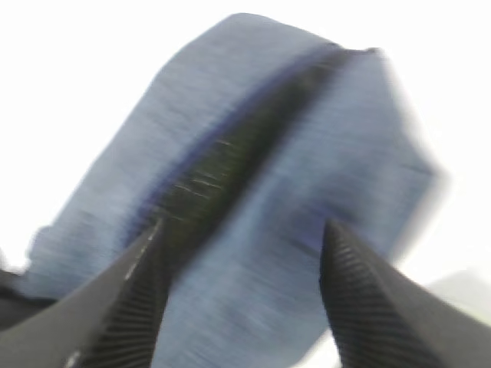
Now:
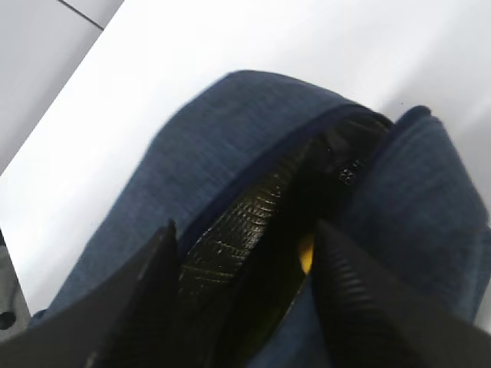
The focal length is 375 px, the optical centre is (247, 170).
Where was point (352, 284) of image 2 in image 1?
on the gripper
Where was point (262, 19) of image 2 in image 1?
out of view
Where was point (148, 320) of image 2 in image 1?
on the gripper
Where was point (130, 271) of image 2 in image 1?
on the gripper
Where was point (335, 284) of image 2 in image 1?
on the gripper
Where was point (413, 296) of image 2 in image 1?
on the gripper
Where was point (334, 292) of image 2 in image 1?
on the gripper
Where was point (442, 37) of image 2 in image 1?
out of view
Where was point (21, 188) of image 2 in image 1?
out of view
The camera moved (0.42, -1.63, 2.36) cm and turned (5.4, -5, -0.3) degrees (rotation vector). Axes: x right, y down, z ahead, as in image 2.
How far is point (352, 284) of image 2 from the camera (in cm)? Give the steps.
In image 1: it moves with the camera, so can't triangulate
Depth by eye ≈ 8.5 cm
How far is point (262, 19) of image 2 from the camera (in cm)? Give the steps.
In image 1: out of view, so can't triangulate
Depth by eye ≈ 40.8 cm
